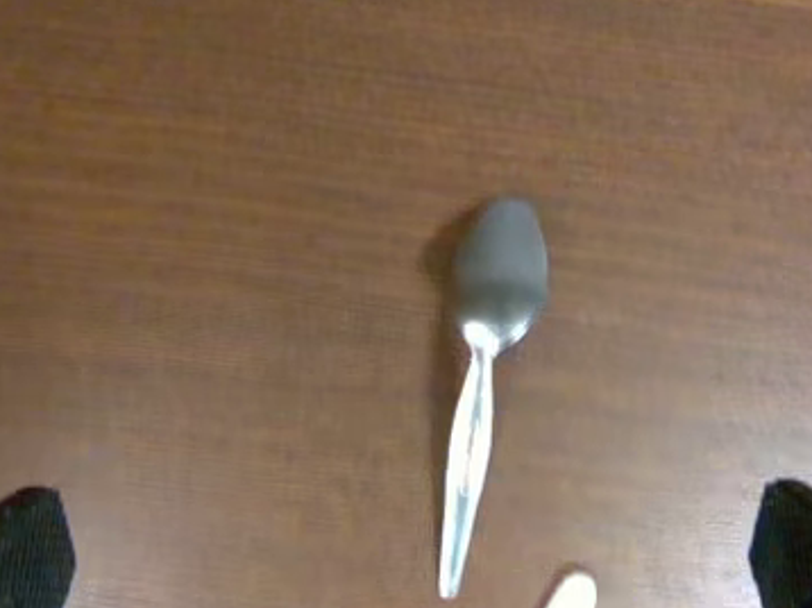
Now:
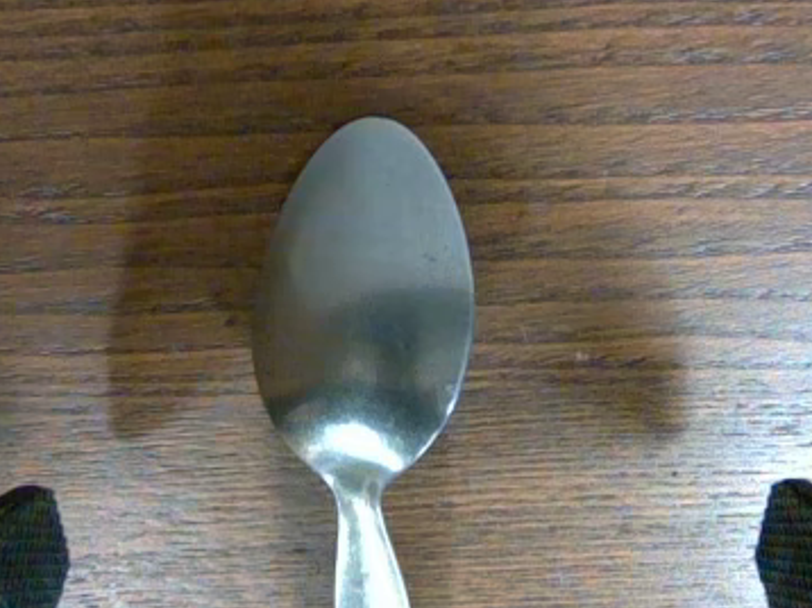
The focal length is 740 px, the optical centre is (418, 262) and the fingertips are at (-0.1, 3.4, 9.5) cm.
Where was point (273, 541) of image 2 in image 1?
[419, 389]
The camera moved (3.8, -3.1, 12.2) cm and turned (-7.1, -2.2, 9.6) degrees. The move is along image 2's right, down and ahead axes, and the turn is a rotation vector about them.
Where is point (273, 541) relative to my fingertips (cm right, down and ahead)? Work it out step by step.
Match in image 1: (419, 389)
Lens distortion: small
Without the rotation = (419, 389) rotated by (7.1, 2.2, -9.6) degrees = (460, 292)
Disparity in y = 292 - 541 = -249 px
Pixels from centre = 292 - 262 = 30 px
Depth = (focal length · move down - pixels from centre · move ahead) / disparity = (740 · (-3.1) - 30 · 12.2) / (-249) = (-2294 - 366) / (-249) = -2660 / (-249) = 10.7 cm
Right of the camera = (x - centre x) · depth / focal length = (273 - 418) · 10.7 / 740 = -2.1 cm
Down from the camera = (y - centre y) · depth / focal length = (541 - 262) · 10.7 / 740 = 4.0 cm
From the fingertips = (right, down, depth) - fingertips = (-2.1, 4.0, 10.7) - (-0.1, 3.4, 9.5) = (-2.0, 0.6, 1.2) cm
Would closing now pinch that exact spot? maybe
